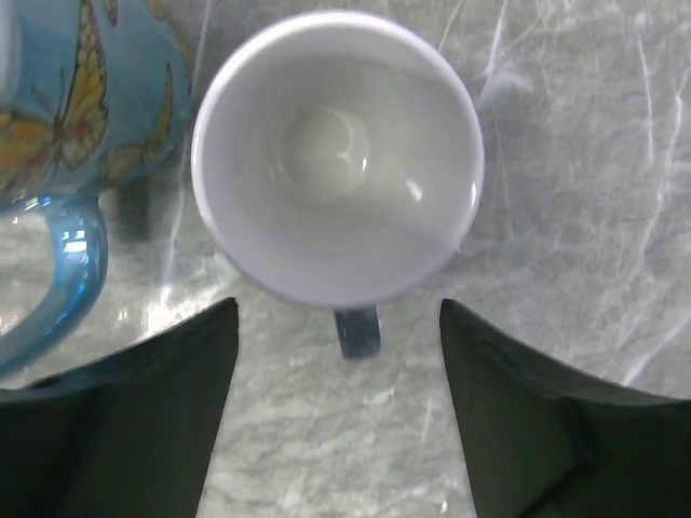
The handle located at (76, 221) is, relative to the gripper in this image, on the left.
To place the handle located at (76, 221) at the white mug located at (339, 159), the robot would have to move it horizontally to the right in the image.
